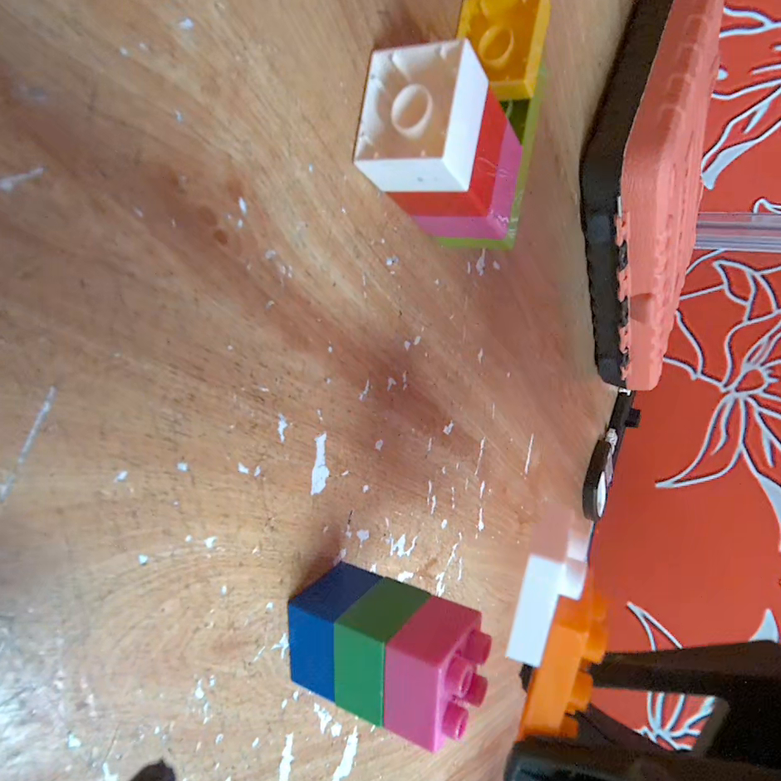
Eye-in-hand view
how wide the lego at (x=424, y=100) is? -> 4 centimeters.
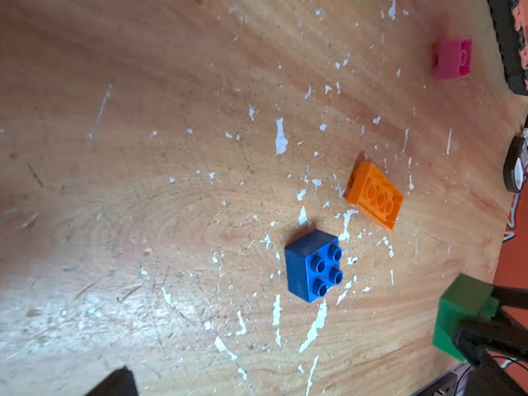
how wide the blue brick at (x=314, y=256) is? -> 4 centimeters.
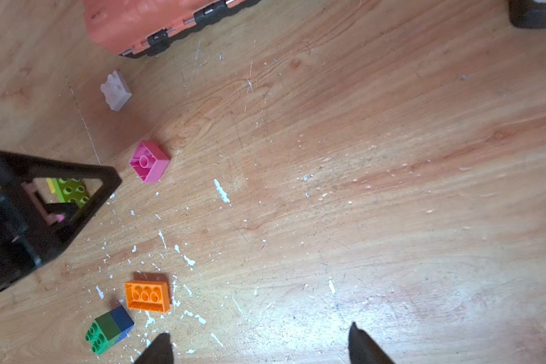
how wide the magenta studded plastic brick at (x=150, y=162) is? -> 4 centimeters.
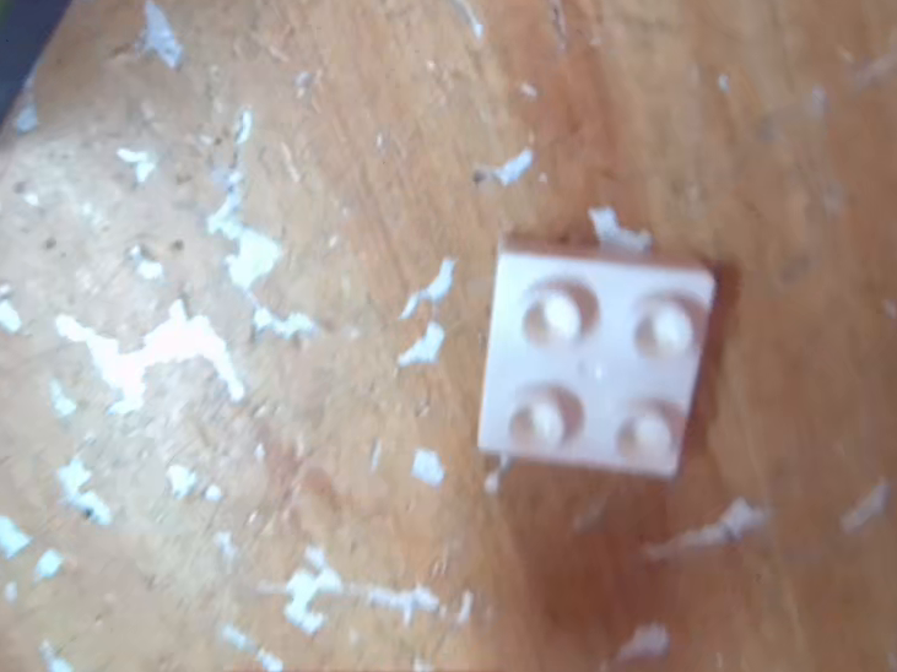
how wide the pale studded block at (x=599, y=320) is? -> 3 centimeters.
